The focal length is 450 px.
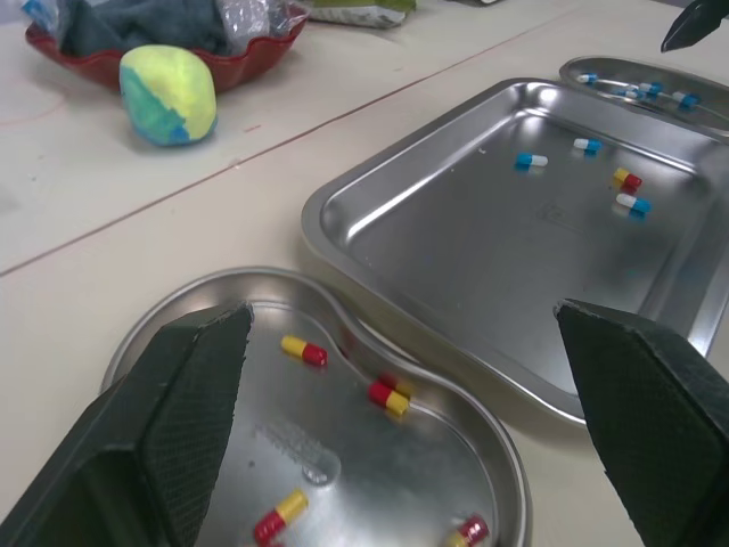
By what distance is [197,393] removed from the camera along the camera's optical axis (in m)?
0.07

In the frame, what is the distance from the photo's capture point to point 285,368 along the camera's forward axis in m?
0.21

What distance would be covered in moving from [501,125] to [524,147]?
1.41 inches

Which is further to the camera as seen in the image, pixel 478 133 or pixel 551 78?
pixel 551 78

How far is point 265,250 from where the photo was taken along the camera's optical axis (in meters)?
0.26

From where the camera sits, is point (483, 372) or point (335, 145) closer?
point (483, 372)

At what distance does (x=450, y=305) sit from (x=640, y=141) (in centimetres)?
25.5

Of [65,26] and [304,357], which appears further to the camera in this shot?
[65,26]

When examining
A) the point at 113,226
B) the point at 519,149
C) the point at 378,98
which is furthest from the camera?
the point at 378,98

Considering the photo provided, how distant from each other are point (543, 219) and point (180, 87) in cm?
25.8

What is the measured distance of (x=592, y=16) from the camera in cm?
61.3

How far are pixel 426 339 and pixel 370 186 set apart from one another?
0.12m

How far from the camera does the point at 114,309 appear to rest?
22.3 centimetres

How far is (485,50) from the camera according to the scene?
19.77 inches

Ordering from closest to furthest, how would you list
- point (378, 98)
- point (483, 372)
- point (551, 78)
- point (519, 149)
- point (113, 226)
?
point (483, 372) < point (113, 226) < point (519, 149) < point (378, 98) < point (551, 78)

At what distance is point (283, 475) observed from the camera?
17.5 cm

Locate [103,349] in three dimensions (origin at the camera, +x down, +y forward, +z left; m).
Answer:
(0.032, 0.205, 0.122)

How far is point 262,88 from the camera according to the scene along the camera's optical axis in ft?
1.34

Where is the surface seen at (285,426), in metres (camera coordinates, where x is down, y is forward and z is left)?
(0.062, 0.189, 0.034)

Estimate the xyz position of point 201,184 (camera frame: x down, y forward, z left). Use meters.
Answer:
(-0.064, 0.302, 0.112)

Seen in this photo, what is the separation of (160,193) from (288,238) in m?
0.10

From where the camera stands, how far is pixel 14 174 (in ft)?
0.98

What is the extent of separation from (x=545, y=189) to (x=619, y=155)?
0.306ft
